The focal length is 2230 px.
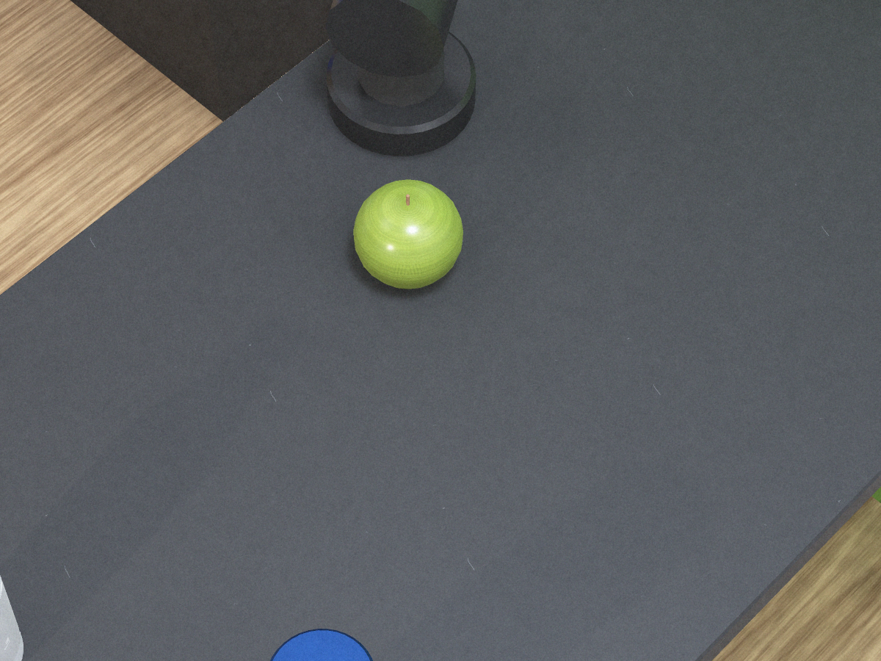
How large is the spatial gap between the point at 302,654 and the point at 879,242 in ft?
1.93

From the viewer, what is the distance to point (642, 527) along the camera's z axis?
5.027 feet

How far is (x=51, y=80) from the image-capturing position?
9.285 ft

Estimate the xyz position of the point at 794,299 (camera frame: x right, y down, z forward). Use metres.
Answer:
(0.261, -0.023, 1.637)

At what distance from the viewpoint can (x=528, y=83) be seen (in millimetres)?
1748

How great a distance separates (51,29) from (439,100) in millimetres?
1303

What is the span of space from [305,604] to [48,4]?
1584 millimetres

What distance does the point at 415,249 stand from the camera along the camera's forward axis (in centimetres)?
158.5

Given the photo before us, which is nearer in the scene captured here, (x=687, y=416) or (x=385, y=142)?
(x=687, y=416)

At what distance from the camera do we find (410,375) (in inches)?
62.96

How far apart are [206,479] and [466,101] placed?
0.36 m

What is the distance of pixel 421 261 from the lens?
1.59 metres

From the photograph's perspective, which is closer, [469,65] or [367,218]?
[367,218]

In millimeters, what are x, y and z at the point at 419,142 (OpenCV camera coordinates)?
(-16, -143, 1692)

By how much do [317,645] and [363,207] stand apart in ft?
1.27

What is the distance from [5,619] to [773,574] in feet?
1.68

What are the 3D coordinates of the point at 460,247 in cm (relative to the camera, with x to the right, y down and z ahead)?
(1.5, -6.1, 161.6)

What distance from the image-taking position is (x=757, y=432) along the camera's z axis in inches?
61.98

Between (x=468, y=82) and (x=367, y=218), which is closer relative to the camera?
(x=367, y=218)

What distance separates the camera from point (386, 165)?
1703mm

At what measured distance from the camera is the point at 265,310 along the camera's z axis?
163.0 cm
